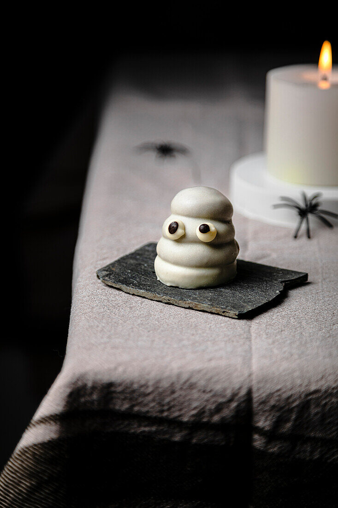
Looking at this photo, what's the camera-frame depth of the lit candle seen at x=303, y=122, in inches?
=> 20.9in
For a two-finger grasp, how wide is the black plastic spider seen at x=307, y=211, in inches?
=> 1.2in
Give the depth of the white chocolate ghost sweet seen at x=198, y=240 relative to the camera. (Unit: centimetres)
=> 42.3cm
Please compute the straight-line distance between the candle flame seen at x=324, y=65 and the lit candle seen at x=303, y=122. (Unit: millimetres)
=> 41mm
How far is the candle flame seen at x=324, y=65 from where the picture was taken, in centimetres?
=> 53.4cm
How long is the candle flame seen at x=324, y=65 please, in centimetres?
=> 3.2cm
